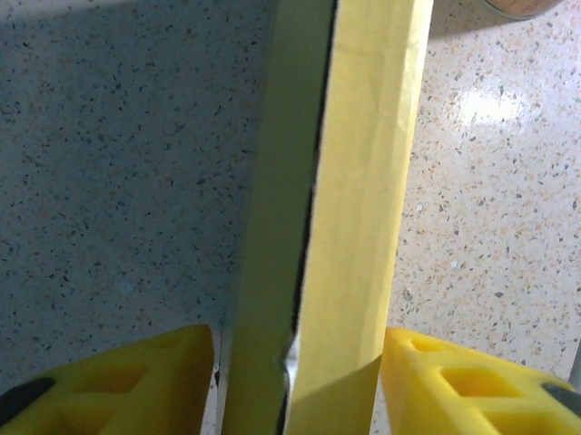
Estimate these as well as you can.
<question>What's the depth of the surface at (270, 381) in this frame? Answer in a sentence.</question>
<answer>It's roughly 6.5 cm from the lens.</answer>
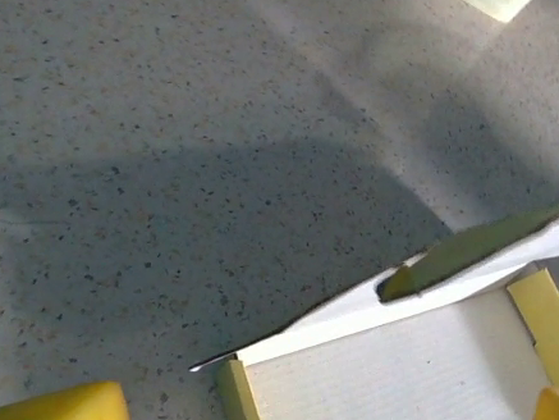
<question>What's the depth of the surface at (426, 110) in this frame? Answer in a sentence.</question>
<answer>It's roughly 36.5 cm from the lens.</answer>
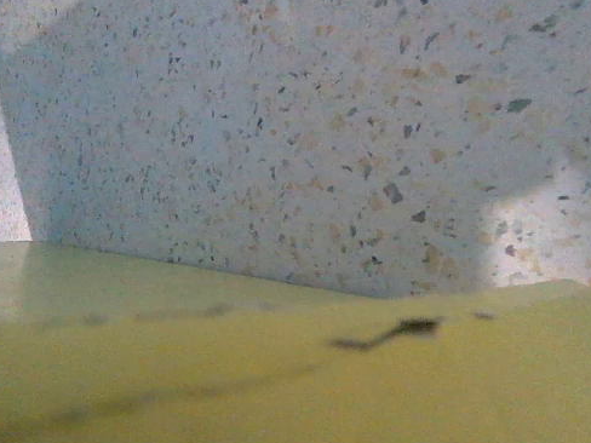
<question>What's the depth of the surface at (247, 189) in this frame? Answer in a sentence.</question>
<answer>It's roughly 12.8 cm from the lens.</answer>
